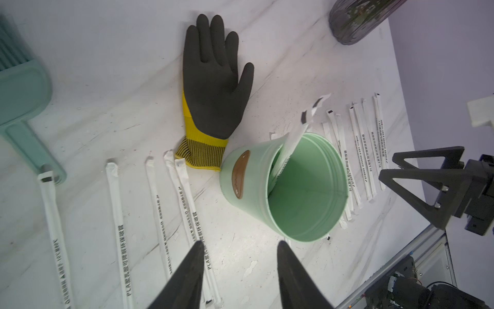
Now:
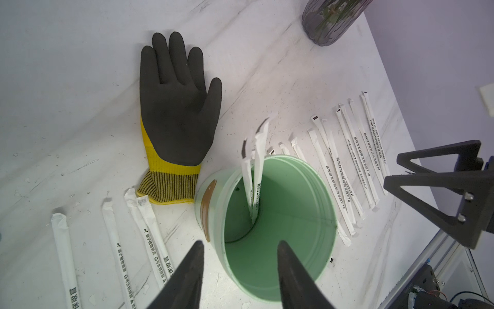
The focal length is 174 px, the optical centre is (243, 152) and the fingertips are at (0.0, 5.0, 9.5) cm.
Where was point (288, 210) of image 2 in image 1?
[303, 185]
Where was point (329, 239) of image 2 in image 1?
[340, 206]
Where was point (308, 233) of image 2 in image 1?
[321, 203]
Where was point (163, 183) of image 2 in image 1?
[196, 150]
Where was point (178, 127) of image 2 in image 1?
[212, 103]
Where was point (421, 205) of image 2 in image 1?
[407, 194]
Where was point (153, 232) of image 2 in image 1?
[186, 190]
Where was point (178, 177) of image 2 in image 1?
[209, 147]
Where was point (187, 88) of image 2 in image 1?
[223, 69]
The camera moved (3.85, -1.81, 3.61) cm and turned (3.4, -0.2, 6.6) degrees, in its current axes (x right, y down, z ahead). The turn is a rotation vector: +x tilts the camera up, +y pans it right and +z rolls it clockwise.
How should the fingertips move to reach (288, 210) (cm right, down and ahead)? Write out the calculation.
In image 1: (303, 185)
Lens distortion: small
With the camera's turn undone = (303, 185) rotated by (-3.4, 0.2, -6.6) degrees = (308, 189)
Shift in y = 189 − 210 = -21 px
Pixels from centre = 189 − 152 = 37 px
Depth = (focal length × move down − pixels from centre × move ahead) ÷ shift = (174 × (-1.81) − 37 × 3.61) ÷ (-21) = (-314.94 − 133.57) ÷ (-21) = -448.51 ÷ (-21) = 21.4 cm
Right of the camera ≈ 5.6 cm
Down from the camera ≈ 6.8 cm
From the fingertips = (right, down, depth) − fingertips = (5.6, 6.8, 21.4) − (0.0, 5.0, 9.5) = (5.6, 1.8, 11.9) cm
Between the fingers? no
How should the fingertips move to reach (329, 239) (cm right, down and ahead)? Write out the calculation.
In image 1: (340, 206)
Lens distortion: small
With the camera's turn undone = (340, 206) rotated by (-3.4, 0.2, -6.6) degrees = (349, 206)
Shift in y = 206 − 239 = -33 px
Pixels from centre = 206 − 152 = 54 px
Depth = (focal length × move down − pixels from centre × move ahead) ÷ shift = (174 × (-1.81) − 54 × 3.61) ÷ (-33) = (-314.94 − 194.94) ÷ (-33) = -509.88 ÷ (-33) = 15.5 cm
Right of the camera ≈ 7.8 cm
Down from the camera ≈ 7.3 cm
From the fingertips = (right, down, depth) − fingertips = (7.8, 7.3, 15.5) − (0.0, 5.0, 9.5) = (7.8, 2.3, 6.0) cm
Between the fingers? no
